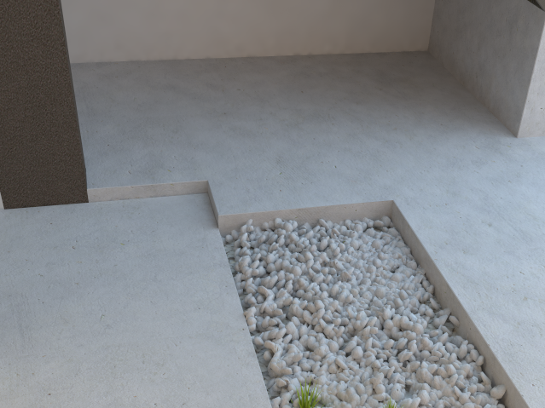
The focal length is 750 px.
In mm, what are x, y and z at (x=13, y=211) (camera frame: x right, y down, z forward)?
(-988, 35, 2981)

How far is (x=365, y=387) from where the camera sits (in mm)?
2211

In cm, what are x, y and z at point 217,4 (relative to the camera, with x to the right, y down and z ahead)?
(-28, -103, 412)

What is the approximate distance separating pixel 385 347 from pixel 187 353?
63 centimetres

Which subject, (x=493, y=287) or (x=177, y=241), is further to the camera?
(x=177, y=241)

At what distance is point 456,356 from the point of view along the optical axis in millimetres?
2349

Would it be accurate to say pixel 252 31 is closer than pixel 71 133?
No

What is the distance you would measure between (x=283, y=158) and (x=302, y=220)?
418 millimetres

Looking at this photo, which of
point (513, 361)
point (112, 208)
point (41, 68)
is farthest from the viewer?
point (112, 208)

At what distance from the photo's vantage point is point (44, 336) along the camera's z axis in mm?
2368

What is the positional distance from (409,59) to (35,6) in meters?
2.33

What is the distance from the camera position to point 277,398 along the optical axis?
2.16 m

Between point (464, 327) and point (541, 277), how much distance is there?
380mm

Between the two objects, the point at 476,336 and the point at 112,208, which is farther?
the point at 112,208

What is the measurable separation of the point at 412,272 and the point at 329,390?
0.71 m

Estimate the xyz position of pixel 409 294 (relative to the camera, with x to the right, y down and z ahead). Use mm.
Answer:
(486, 318, 2628)

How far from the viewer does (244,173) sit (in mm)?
3172

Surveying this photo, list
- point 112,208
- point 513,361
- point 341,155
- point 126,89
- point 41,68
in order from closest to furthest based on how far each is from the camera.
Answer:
point 513,361
point 41,68
point 112,208
point 341,155
point 126,89

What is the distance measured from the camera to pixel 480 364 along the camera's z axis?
7.50ft

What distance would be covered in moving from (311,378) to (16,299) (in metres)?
1.02

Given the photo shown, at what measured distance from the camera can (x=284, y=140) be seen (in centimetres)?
344

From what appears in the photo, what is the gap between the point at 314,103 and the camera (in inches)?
150

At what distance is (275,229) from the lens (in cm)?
296
